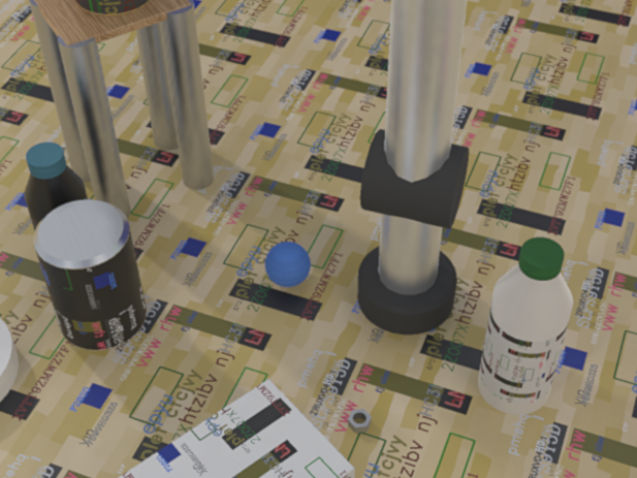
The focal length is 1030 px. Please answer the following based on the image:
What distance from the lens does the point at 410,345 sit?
33.91 inches

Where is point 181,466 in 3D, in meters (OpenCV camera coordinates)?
(-0.098, 0.163, 0.741)

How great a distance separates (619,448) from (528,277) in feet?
0.564

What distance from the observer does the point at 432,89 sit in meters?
0.698

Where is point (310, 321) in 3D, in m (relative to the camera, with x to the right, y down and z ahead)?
(-0.007, 0.070, 0.880)

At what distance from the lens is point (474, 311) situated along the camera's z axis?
88.6 cm

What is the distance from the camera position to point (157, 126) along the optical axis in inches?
39.82

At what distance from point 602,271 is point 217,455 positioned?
388 mm

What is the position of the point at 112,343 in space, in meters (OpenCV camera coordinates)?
(-0.170, 0.086, 0.853)

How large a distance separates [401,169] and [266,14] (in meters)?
0.496

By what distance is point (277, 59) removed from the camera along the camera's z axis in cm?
113.3

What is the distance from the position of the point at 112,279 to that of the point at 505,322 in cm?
30.2

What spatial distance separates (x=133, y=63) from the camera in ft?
3.708

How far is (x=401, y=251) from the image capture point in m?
0.817

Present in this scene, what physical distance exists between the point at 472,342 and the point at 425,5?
321mm

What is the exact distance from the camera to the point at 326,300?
2.938ft

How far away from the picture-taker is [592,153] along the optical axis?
1.022m
